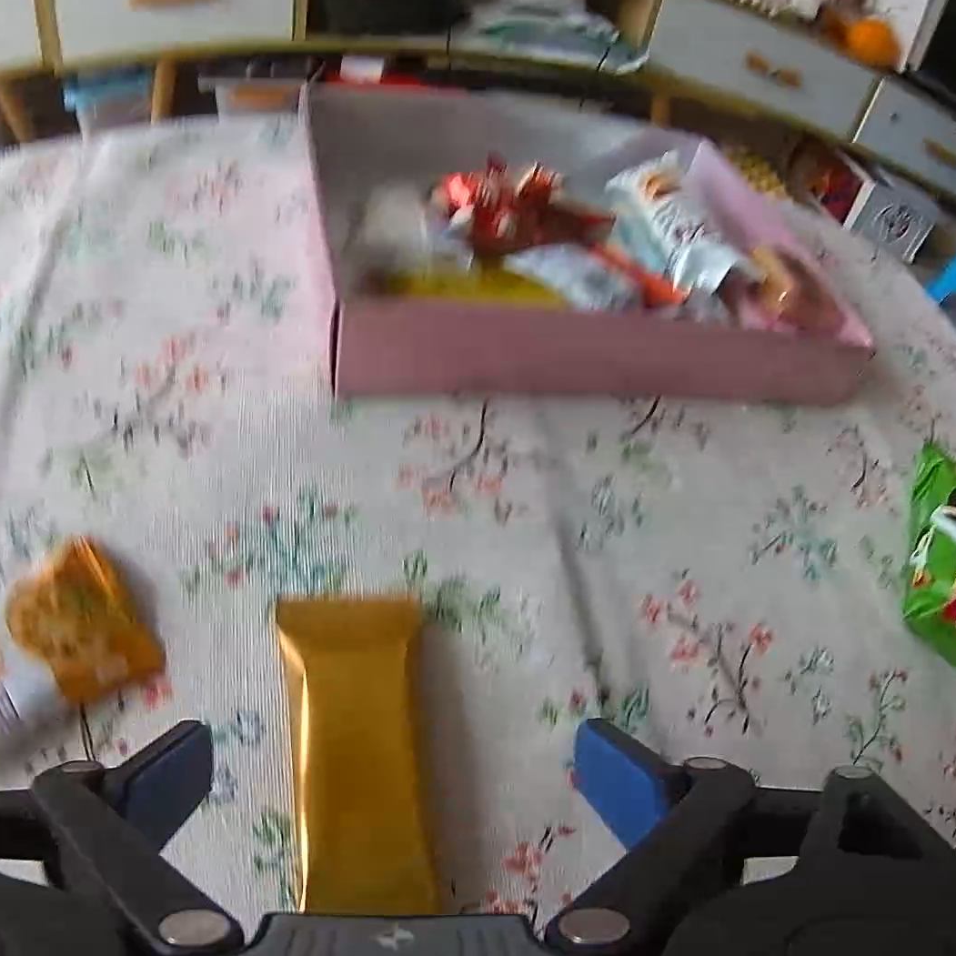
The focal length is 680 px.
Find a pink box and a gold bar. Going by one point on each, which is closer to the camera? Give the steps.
Pink box: pixel (370, 135), depth ≈ 31.4 cm
Gold bar: pixel (365, 854), depth ≈ 15.7 cm
Depths: 15.7 < 31.4
Answer: gold bar
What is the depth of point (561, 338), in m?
0.223
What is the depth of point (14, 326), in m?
0.245
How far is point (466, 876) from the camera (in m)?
0.165
